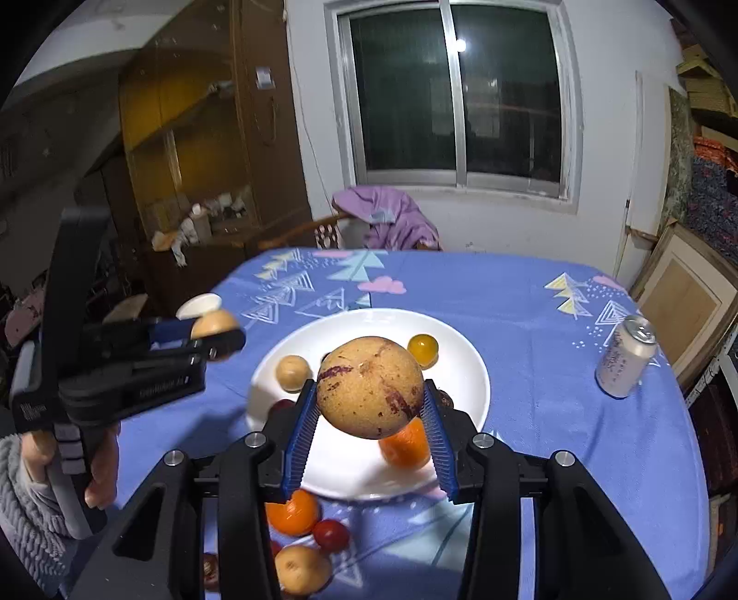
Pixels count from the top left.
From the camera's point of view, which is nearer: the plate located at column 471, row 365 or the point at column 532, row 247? The plate located at column 471, row 365
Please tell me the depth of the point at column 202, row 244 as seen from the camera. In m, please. 1.124 m
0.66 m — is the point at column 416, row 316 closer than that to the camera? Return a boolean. True
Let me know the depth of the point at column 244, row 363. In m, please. 0.377 m
